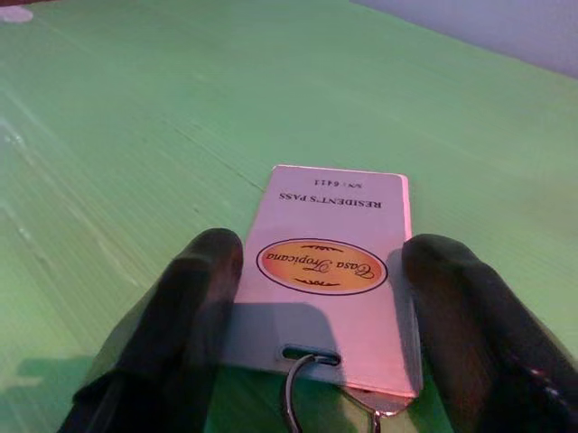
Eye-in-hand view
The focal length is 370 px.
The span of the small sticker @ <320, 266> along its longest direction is 1.5in.
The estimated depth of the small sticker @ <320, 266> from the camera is 4.4in.
